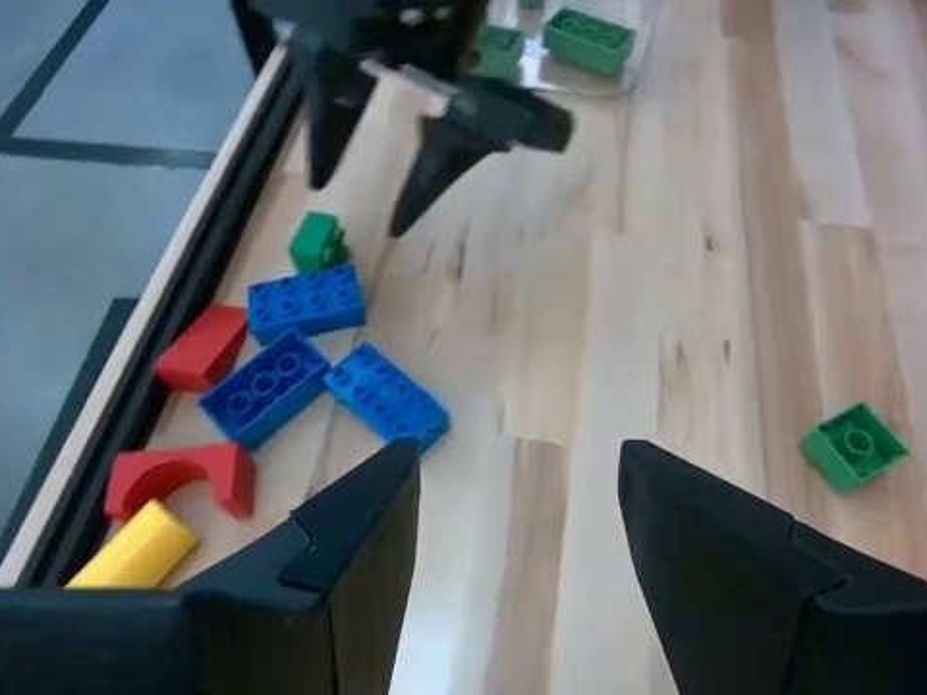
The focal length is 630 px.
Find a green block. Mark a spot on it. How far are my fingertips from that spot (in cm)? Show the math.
Where the fingertips would meet: at (521, 462), depth ≈ 11.0 cm
Green block: at (854, 446), depth ≈ 30.6 cm
Ahead = object depth − fingertip depth = 30.6 − 11.0 = 19.6 cm
Right of the fingertips ≈ 18.3 cm
Down from the fingertips ≈ 2.7 cm
Total distance = √(ahead² + right² + down²) = √(19.6² + 18.3² + 2.7²) = 27.0 cm
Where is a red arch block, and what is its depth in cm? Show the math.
Location: (151, 473)
Edges: (108, 483), (253, 479)
Apparent size = √((253 − 108)² + (483 − 479)²) = 145 px
Real size ≈ 6.6 cm
Depth = focal length × real size ÷ apparent size = 630 × 6.6 ÷ 145 = 28.7 cm
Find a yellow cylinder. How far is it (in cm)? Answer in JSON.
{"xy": [151, 543], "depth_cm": 28.2}
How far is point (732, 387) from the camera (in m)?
0.340
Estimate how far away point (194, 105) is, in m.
1.766
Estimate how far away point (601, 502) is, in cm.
31.1
